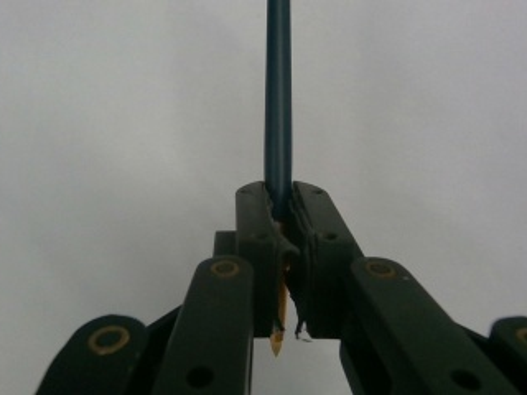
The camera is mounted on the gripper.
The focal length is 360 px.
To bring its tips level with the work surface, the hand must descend 5.4 cm.
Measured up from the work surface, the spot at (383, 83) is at 0.0 cm.
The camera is 16.6 cm above the work surface.
